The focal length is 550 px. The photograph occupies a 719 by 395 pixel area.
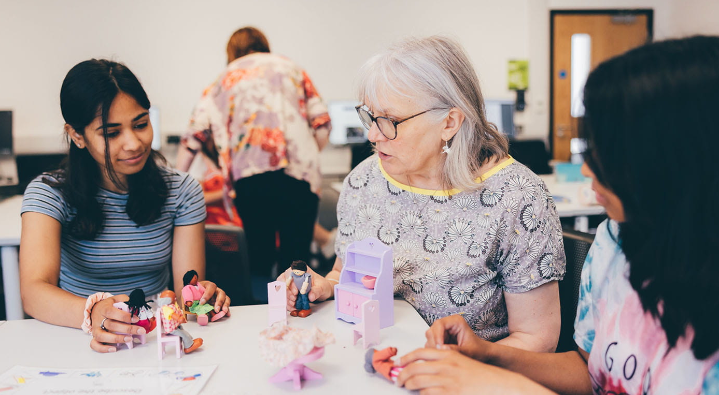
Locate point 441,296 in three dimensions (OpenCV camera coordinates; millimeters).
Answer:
(204, 245, 1353)

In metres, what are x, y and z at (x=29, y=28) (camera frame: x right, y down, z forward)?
(-2.69, -1.38, 4.52)

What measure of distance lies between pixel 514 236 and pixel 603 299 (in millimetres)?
318

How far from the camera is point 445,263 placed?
4.43 ft

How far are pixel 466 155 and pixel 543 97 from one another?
471 cm

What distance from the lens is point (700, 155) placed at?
0.71m

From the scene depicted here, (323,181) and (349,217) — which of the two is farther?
(323,181)

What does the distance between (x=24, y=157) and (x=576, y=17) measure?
527 centimetres

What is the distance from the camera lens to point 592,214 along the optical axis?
2.66 metres

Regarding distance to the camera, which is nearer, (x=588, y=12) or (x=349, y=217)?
(x=349, y=217)

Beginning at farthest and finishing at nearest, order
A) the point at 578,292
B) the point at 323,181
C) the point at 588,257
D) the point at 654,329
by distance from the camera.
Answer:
the point at 323,181 → the point at 578,292 → the point at 588,257 → the point at 654,329

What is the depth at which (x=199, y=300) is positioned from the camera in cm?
122

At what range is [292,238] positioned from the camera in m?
2.72

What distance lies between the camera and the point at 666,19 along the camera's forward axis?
607 centimetres

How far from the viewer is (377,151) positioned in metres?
1.48

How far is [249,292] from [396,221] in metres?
0.65

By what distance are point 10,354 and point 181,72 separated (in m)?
4.05

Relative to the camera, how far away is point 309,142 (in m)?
2.73

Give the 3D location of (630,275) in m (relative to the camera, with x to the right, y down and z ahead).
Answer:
(0.43, 0.12, 0.86)

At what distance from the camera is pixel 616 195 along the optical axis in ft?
2.65

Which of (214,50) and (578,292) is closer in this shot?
(578,292)

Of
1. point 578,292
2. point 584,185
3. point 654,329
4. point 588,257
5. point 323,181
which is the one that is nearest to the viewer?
point 654,329

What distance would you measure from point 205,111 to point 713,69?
2354 millimetres
